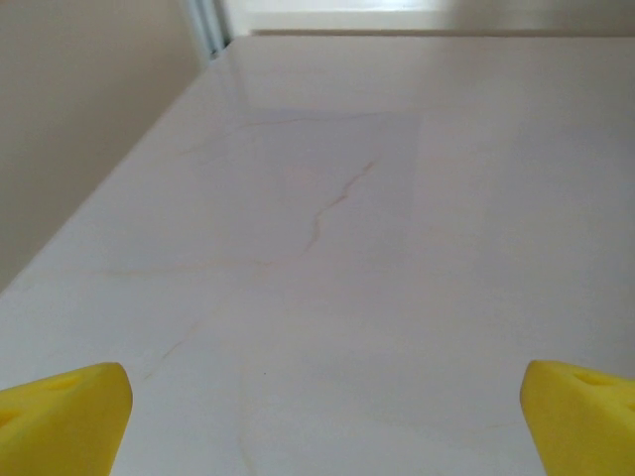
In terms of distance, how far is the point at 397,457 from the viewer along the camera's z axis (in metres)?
0.160

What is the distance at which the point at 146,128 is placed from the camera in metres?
0.395

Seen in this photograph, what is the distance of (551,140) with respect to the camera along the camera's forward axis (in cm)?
28.6

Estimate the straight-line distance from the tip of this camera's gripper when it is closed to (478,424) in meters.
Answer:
0.108

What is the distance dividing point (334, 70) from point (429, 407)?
0.334 meters

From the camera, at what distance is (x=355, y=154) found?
0.300 meters

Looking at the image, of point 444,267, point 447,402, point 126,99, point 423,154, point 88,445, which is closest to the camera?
point 88,445

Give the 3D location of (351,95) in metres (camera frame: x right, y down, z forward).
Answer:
(0.031, -0.131, 0.359)

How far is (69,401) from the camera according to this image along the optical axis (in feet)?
0.244

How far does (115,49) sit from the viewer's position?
356mm

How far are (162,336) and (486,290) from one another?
0.579 feet

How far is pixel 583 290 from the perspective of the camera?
0.202 m

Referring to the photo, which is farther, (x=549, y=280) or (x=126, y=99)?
(x=126, y=99)

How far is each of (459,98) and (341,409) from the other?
0.916 ft

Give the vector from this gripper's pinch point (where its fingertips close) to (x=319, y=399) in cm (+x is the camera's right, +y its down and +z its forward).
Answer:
(-0.1, 4.0, 8.6)

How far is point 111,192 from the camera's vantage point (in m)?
0.300

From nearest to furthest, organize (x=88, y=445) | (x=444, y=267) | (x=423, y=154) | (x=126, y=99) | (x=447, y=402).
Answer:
(x=88, y=445) → (x=447, y=402) → (x=444, y=267) → (x=423, y=154) → (x=126, y=99)

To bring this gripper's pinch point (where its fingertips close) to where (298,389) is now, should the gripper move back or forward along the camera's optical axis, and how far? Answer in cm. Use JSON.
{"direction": "forward", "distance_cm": 9.0}

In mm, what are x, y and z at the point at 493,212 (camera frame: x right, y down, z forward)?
(110, -16, 244)

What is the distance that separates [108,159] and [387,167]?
0.253 m

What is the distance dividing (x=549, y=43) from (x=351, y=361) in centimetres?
39.2

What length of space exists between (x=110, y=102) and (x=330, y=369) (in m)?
0.319

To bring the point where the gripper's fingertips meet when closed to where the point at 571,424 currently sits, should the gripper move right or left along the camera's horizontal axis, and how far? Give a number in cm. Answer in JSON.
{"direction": "right", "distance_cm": 4.8}

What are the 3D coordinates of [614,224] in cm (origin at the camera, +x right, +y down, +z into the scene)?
(17.5, -0.8, 22.8)

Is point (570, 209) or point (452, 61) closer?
point (570, 209)

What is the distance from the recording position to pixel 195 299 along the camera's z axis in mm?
224
